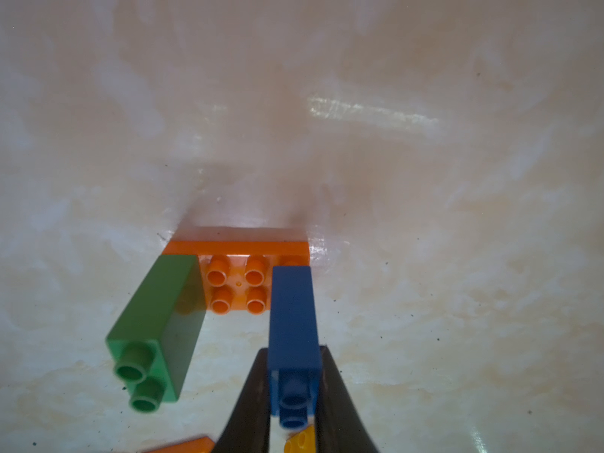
> Camera-to-upright blue brick at (292, 313) range? [centimetres]
8.5 cm.
> Is the point at (45, 241) at a shallower depth than the green brick at (162, 313)?
No.
> Please verify whether the lens is less than 25 cm from the flat orange base brick at (236, 286).
Yes.
> How far is the green brick at (162, 313) from the upright blue brick at (292, 313)? [centimetres]
4.2 cm.
